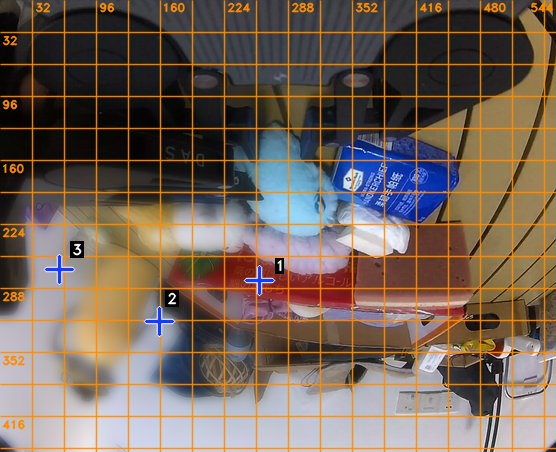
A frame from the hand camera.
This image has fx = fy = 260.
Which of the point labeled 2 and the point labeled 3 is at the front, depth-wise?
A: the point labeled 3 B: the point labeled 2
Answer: B
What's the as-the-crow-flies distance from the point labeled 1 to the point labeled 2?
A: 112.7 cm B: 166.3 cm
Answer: A
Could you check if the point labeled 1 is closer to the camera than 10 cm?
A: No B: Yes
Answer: A
